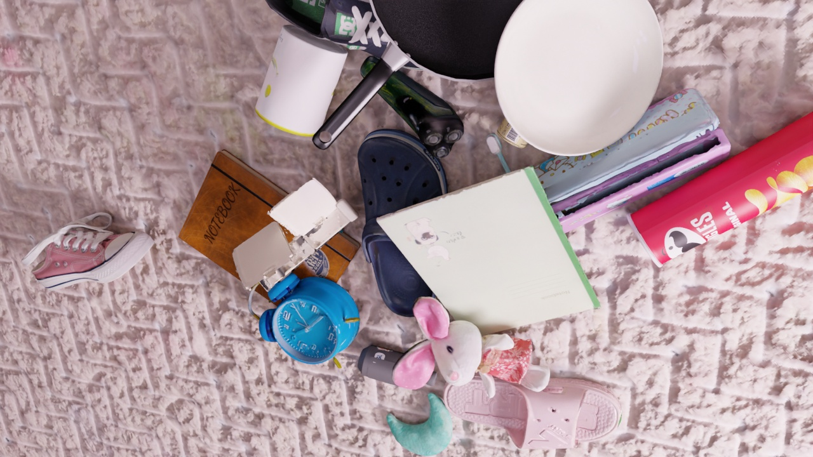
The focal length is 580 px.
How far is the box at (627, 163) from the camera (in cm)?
64.1
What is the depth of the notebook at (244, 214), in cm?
82.4
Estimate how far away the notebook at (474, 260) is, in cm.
69.0
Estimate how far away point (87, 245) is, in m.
0.820
